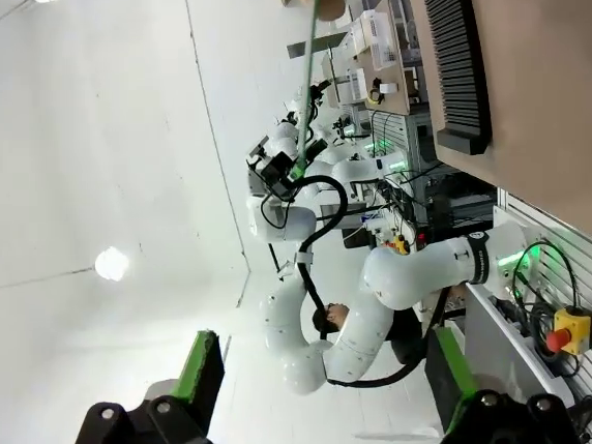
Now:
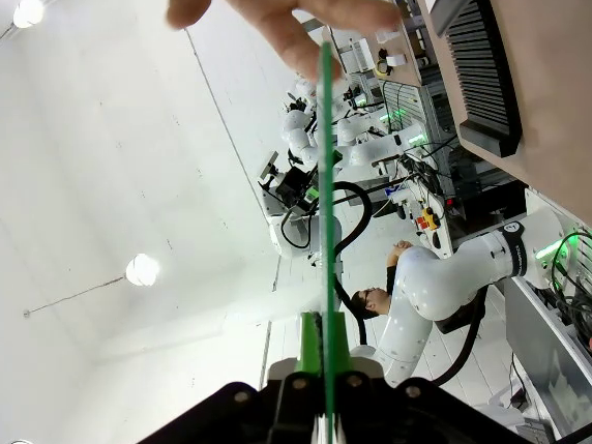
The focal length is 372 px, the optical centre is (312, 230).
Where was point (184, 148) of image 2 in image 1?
[171, 153]
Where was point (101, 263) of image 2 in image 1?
[72, 254]
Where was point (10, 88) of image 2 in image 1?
[14, 63]
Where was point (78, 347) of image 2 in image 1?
[36, 332]
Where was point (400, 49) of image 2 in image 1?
[393, 78]
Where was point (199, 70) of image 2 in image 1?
[198, 79]
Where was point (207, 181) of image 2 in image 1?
[188, 189]
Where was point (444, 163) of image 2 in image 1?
[421, 192]
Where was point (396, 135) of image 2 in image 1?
[379, 159]
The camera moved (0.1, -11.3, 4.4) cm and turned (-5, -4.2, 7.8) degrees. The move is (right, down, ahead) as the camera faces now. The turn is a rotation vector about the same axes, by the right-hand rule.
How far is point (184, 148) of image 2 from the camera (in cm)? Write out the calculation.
Match in image 1: (171, 153)
Lens distortion: too large to triangulate
Depth: about 479.0 cm
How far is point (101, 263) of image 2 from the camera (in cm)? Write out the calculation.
Match in image 1: (72, 254)
Lens distortion: too large to triangulate
Depth: about 534.4 cm
